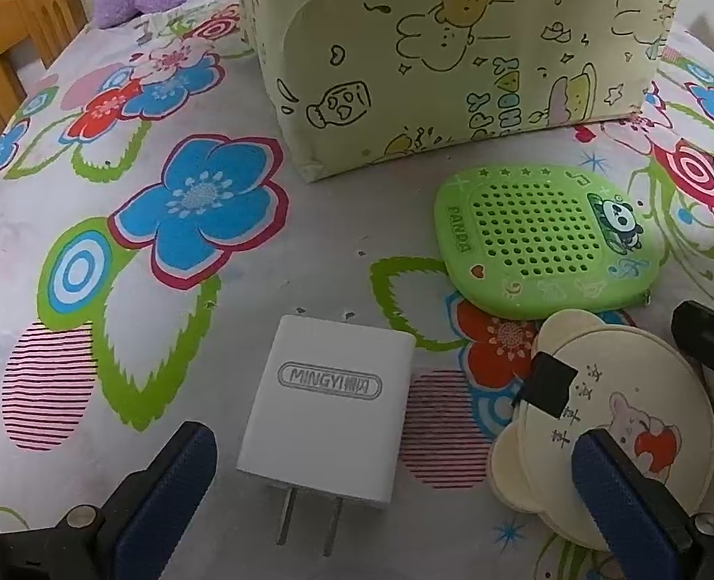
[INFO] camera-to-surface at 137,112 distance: 23.3 cm
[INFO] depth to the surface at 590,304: 13.2 cm
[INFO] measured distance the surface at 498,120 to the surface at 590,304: 9.4 cm
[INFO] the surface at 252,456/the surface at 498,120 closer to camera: the surface at 252,456
